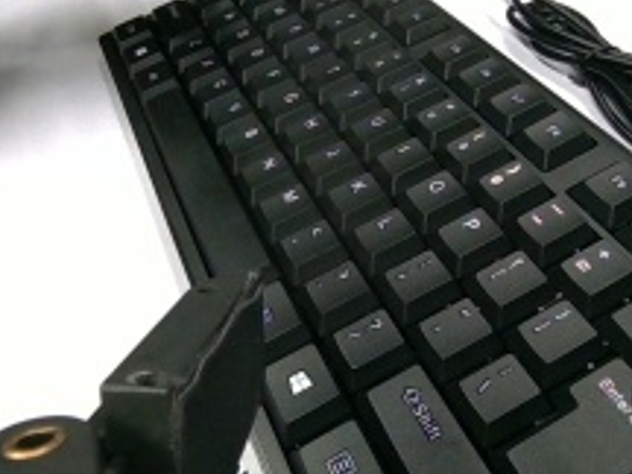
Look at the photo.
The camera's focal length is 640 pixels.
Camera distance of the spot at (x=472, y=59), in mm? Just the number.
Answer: 220
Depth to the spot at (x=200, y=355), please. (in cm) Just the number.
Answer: 7.4
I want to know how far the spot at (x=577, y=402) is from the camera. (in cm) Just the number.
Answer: 12.9
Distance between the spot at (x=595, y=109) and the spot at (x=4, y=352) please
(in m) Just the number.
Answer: 0.214
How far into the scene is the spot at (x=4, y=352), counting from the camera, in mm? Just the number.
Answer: 212
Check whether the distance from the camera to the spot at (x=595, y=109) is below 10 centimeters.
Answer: No
